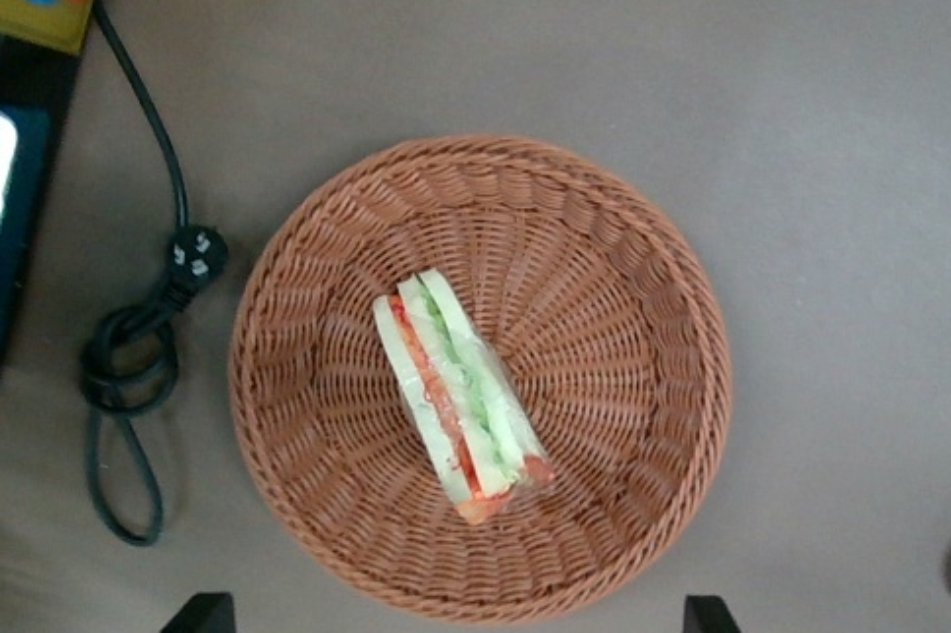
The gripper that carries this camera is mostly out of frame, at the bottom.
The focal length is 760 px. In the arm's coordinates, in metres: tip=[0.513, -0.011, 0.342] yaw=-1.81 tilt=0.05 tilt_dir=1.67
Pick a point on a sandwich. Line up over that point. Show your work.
Sandwich: pixel (458, 398)
Spot straight below the gripper: (523, 354)
Error right in the image ~ -0.031 m
Error up in the image ~ -0.010 m
Image right, in the arm's axes = (cos(yaw), sin(yaw)) = (cos(-1.81), sin(-1.81)) = (-0.237, -0.972)
Image up, in the arm's axes = (-sin(yaw), cos(yaw)) = (0.972, -0.237)
Move = error right * image right + error up * image up = -0.031 * (-0.237, -0.972) + (-0.010) * (0.972, -0.237) = (-0.002, 0.033) m
Target = tip + move = (0.513, -0.011) + (-0.002, 0.033) = (0.511, 0.022) m
Distance to move = sqrt((-0.002)**2 + 0.033**2) = 0.033 m
Already lined up (within 0.02 m)? 0.033 >= 0.02, so no
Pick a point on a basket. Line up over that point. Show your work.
Basket: pixel (617, 313)
Spot straight below the gripper: (523, 354)
Error right in the image ~ 0.058 m
Error up in the image ~ 0.024 m
Image right, in the arm's axes = (cos(yaw), sin(yaw)) = (cos(-1.81), sin(-1.81)) = (-0.237, -0.972)
Image up, in the arm's axes = (-sin(yaw), cos(yaw)) = (0.972, -0.237)
Move = error right * image right + error up * image up = 0.058 * (-0.237, -0.972) + 0.024 * (0.972, -0.237) = (0.010, -0.062) m
Target = tip + move = (0.513, -0.011) + (0.010, -0.062) = (0.523, -0.073) m
Distance to move = sqrt(0.010**2 + (-0.062)**2) = 0.063 m
Already lined up (within 0.02 m)? 0.063 >= 0.02, so no
